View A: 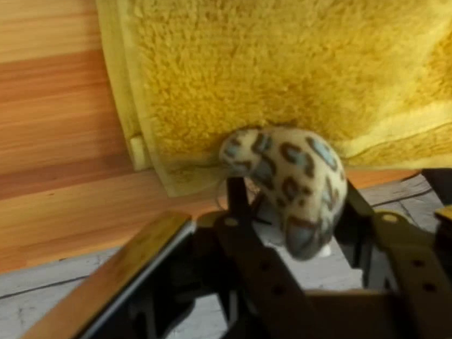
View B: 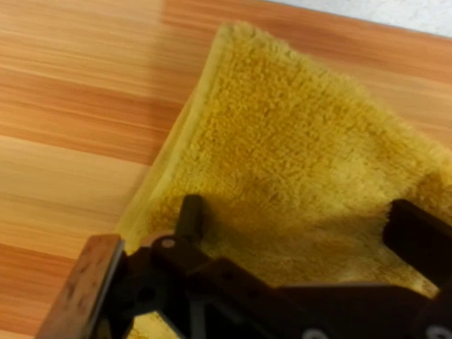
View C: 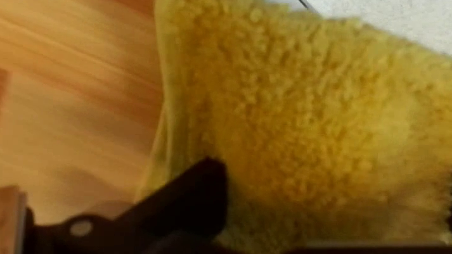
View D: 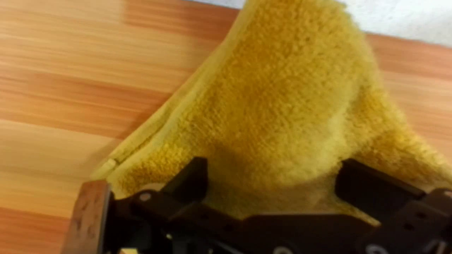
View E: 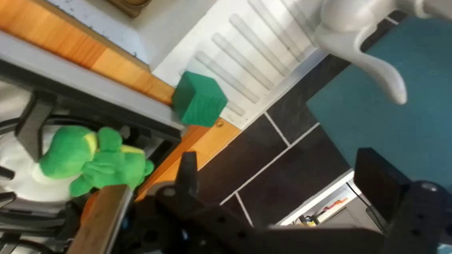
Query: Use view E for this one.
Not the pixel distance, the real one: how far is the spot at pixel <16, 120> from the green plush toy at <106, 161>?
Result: 5.5 cm
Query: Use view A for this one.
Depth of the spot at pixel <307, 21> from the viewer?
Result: 12.0 cm
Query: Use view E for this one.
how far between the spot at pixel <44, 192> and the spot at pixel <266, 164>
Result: 17.6 cm
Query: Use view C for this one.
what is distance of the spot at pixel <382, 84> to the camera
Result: 11.7 cm
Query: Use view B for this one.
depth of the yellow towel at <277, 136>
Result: 13.2 cm
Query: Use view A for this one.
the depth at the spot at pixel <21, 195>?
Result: 16.2 cm
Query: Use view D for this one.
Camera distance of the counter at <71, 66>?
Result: 13.4 cm
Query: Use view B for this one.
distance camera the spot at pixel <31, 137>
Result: 15.9 cm
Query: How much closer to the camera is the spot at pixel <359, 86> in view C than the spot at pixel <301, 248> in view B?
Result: 2.9 cm
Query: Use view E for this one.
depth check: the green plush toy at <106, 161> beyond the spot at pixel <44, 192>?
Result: No
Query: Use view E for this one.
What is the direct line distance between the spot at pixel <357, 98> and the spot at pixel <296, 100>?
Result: 7.2 cm
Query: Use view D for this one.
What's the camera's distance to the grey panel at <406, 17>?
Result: 11.8 cm
